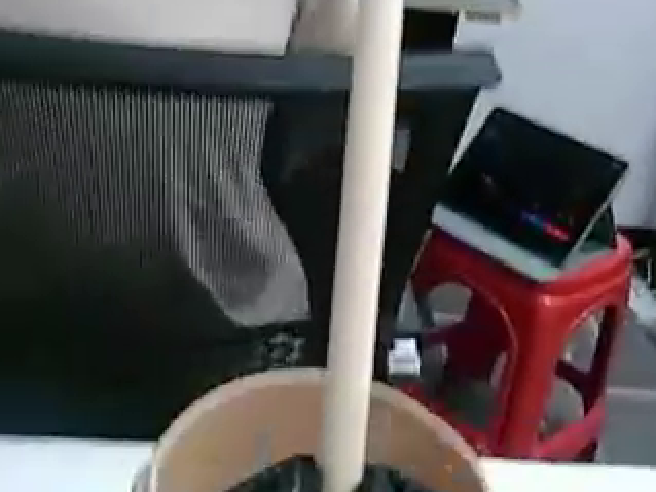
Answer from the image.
nearest to cam (the red stool at pixel 537,353|the single chopstick at pixel 369,149)	single chopstick
the tablet at pixel 529,194 behind the black chair at pixel 87,66 (depth) (feet)	3
the surface at 535,305 distance to camera (feet)	4
the surface at 471,303 distance to camera (feet)	5
greater camera distance (the surface at 54,484, the surface at 436,5)	surface at 436,5
